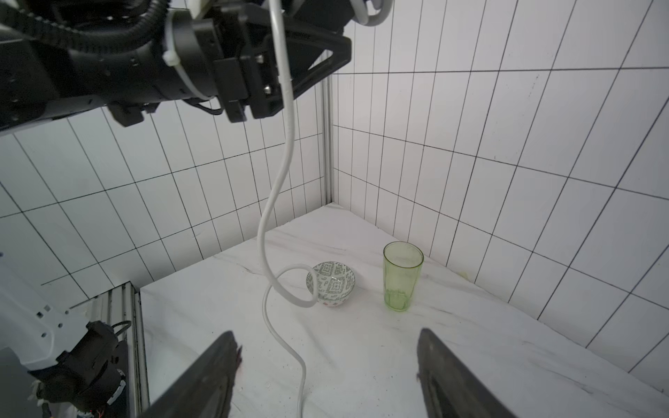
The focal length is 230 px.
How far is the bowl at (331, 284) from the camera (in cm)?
59.3
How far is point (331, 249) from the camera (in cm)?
72.2
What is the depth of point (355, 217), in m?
0.870
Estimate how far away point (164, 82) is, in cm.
17.5
